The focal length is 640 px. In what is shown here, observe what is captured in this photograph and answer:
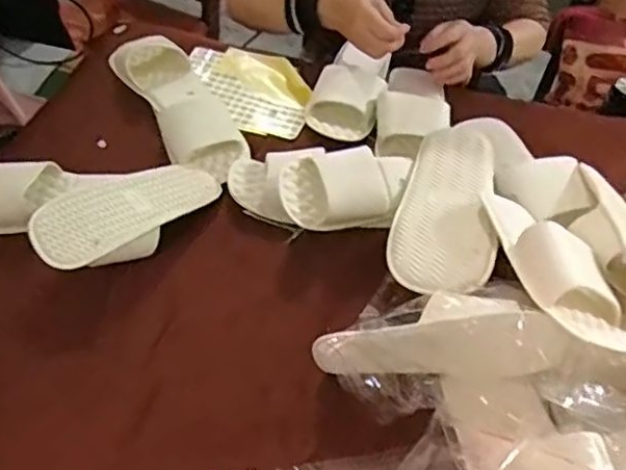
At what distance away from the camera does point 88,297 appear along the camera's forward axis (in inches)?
26.61

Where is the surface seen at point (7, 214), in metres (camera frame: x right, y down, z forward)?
(-0.363, -0.024, 0.745)

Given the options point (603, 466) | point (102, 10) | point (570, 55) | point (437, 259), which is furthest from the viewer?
point (102, 10)

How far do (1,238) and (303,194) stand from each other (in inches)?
13.65

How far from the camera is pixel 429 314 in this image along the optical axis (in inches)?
23.36

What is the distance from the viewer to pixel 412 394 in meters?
0.615

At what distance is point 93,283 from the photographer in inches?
26.80

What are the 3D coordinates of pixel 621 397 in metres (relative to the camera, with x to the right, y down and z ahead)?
(0.294, 0.156, 0.618)

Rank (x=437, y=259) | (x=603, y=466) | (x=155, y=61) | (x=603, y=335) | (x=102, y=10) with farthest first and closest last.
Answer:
(x=102, y=10) > (x=155, y=61) > (x=437, y=259) > (x=603, y=335) > (x=603, y=466)

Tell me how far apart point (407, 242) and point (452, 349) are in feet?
0.521

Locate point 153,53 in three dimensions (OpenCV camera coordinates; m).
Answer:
(-0.236, -0.267, 0.936)

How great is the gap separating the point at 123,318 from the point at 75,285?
0.208 feet

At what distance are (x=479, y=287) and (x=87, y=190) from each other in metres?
0.444

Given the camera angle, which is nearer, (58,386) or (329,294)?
(58,386)

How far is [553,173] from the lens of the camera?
77.3 cm

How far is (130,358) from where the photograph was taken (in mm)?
654

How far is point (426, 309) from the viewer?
60.1 centimetres

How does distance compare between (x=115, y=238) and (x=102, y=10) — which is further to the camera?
(x=102, y=10)

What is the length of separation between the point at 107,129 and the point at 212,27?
889mm

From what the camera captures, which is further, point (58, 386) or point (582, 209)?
point (582, 209)

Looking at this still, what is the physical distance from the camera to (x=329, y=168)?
0.747 metres

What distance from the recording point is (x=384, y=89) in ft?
2.940

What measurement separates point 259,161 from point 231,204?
94 millimetres
